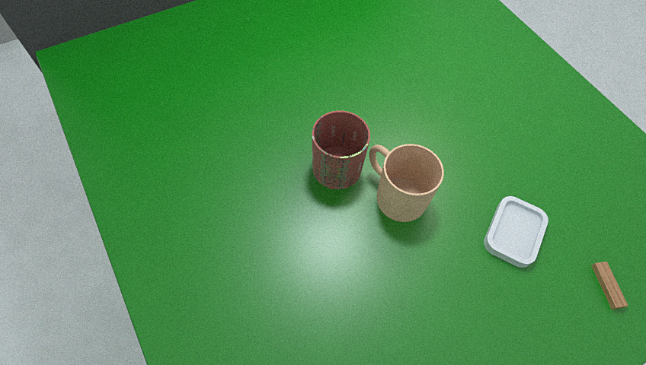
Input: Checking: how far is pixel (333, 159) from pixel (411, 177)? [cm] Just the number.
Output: 14.6
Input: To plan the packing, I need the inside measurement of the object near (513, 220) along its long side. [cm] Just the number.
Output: 8.2
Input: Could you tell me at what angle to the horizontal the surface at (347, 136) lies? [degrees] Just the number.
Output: 88
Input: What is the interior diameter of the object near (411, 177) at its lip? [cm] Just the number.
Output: 7.6
